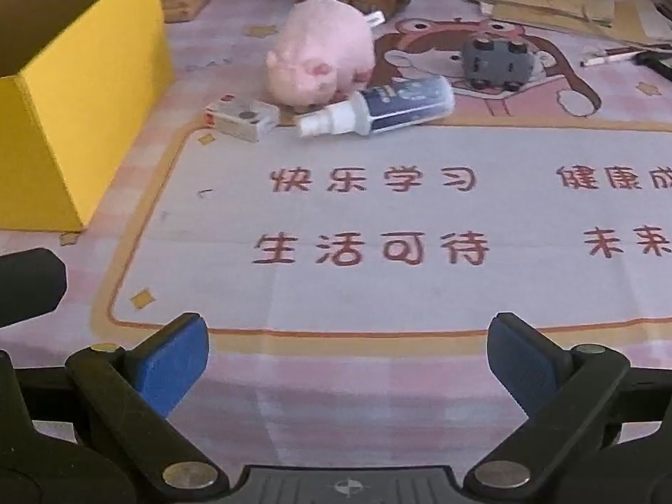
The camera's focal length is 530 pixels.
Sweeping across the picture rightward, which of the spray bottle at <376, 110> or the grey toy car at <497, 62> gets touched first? The spray bottle.
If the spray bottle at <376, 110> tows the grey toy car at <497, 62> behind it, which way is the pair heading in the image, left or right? Left.
